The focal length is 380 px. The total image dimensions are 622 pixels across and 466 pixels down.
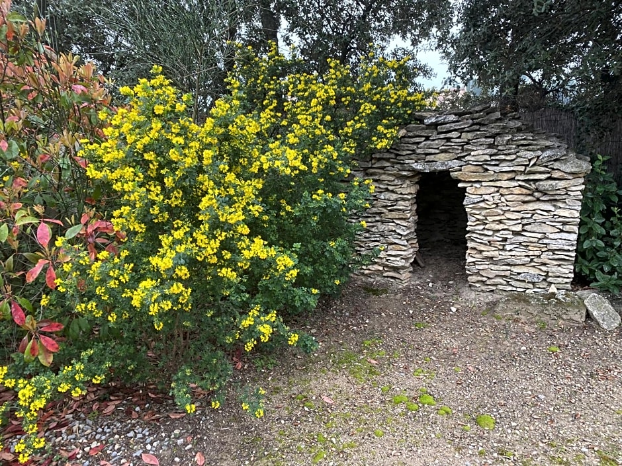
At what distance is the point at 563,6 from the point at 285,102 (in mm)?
2836

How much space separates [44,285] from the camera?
2.43 meters

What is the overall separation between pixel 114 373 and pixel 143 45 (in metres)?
3.79

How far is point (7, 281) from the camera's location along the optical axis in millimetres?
2162

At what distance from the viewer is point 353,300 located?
4.39m

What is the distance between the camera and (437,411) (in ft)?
8.81

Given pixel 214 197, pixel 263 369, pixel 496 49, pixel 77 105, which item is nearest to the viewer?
pixel 214 197

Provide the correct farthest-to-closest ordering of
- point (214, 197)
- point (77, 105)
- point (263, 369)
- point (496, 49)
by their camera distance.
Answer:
point (496, 49) > point (263, 369) > point (77, 105) > point (214, 197)

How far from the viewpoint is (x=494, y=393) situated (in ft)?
9.47

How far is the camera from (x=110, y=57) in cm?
541

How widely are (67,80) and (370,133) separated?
296 centimetres

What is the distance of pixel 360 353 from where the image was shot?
3.40m

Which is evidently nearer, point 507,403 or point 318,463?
point 318,463

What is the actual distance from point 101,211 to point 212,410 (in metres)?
1.53

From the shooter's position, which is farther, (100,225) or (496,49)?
(496,49)

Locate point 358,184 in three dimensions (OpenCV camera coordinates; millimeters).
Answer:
(536, -547, 4270)

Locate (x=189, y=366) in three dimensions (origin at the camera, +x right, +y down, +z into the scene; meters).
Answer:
(-0.77, 0.85, 2.43)

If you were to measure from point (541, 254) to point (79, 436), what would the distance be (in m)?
4.45

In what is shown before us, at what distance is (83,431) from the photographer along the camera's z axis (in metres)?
2.37

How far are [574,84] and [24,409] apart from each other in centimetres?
573

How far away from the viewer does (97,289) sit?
78.4 inches

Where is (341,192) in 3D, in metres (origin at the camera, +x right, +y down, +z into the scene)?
(0.32, -0.42, 3.93)

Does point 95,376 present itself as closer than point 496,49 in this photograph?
Yes
